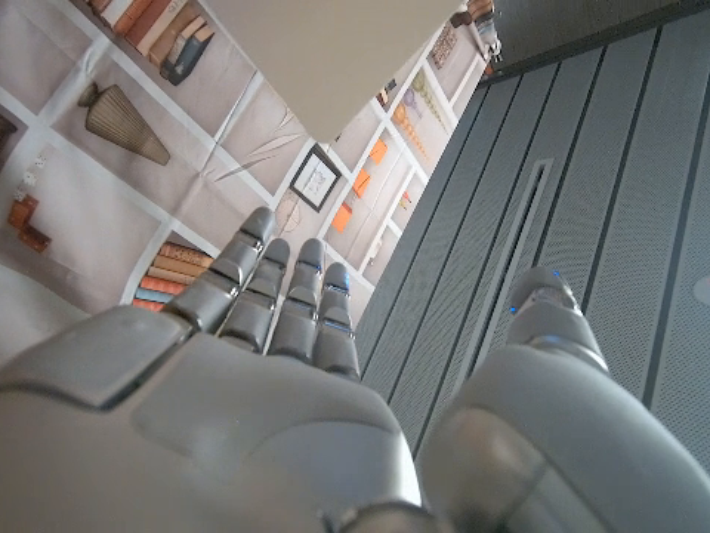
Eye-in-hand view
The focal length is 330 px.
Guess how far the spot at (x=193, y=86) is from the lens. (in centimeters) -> 54.3cm
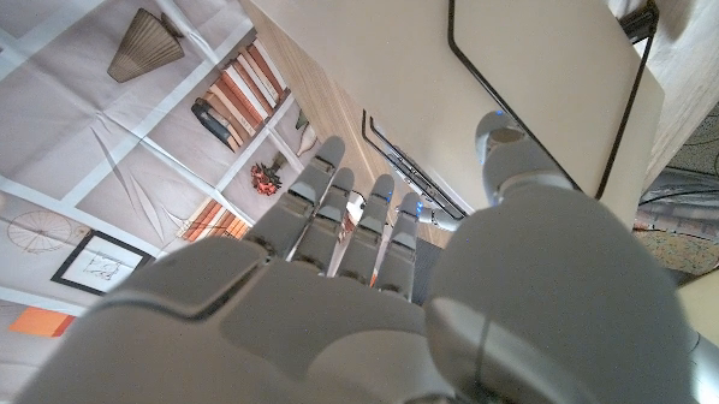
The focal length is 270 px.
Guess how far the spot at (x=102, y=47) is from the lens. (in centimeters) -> 44.6cm
